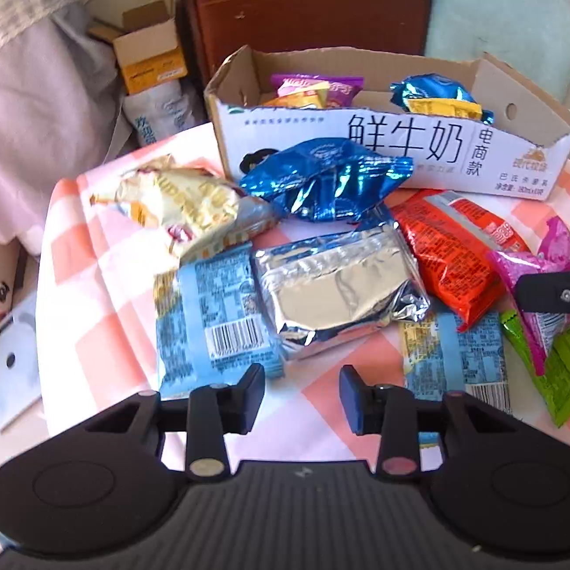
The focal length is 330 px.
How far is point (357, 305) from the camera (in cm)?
15.7
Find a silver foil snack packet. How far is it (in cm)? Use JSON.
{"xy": [332, 290], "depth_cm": 16.2}
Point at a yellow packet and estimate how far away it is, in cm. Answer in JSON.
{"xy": [444, 108], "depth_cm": 20.9}
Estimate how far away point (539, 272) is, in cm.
12.9
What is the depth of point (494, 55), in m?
0.367
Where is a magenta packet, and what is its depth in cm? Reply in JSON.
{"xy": [559, 250], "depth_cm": 13.1}
